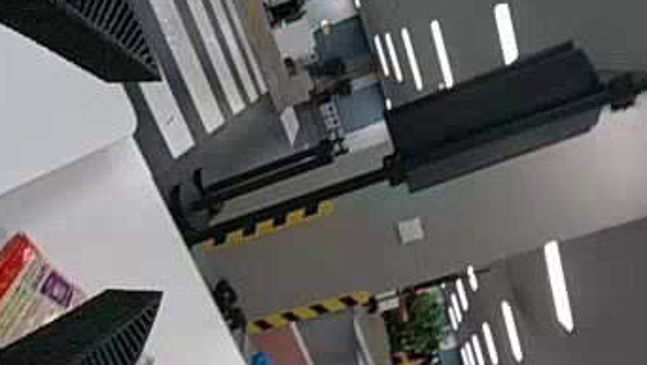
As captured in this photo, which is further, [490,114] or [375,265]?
[375,265]

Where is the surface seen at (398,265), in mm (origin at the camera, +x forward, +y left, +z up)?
(2397, -429, -483)

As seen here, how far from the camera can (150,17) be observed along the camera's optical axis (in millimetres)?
2712

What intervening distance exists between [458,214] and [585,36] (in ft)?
5.158

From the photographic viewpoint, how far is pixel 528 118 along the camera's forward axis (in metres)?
1.396

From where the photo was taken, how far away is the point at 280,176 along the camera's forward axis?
2.260m

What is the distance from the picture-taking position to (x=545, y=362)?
22.170 ft

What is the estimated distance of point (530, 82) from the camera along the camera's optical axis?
147.0cm

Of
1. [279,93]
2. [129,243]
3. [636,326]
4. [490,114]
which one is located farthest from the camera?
[279,93]

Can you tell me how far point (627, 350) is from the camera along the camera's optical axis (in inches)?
167.16

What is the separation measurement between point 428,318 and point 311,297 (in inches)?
350.19

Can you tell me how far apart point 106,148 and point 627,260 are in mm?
4455

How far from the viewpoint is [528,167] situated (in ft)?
7.340

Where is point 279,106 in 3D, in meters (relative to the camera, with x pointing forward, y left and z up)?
(6.539, 0.717, 1.206)

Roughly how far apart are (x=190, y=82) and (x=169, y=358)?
2.808m

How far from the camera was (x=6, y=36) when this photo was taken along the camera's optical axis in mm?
393

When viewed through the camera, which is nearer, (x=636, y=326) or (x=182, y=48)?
(x=182, y=48)

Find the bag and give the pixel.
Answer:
(21, 299)
